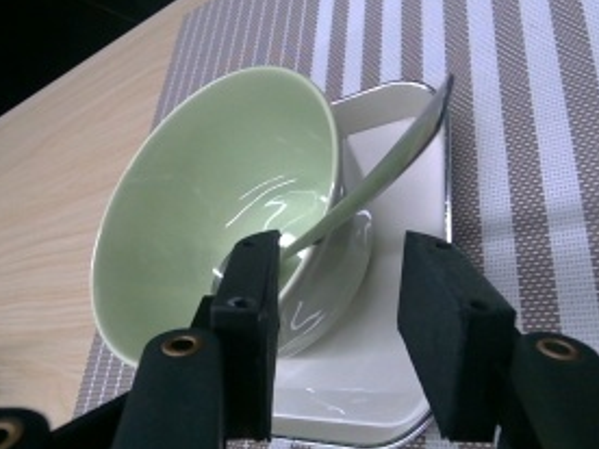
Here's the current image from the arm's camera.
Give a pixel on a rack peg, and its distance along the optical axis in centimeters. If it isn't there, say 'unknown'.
unknown
What's the spatial distance between pixel (534, 55) and the white square plate near (367, 391) in centimeters? If it isn't there, say 'unknown'.
roughly 15.4 cm
Find the striped placemat. Give the pixel, then the depth in centimeters. If it isn't there, say 'unknown'.
(574, 189), 16.7 cm
I want to know how far pixel (148, 33) is from the camera. Measure in centimeters.
roughly 45.4 cm
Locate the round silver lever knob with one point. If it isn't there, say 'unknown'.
unknown
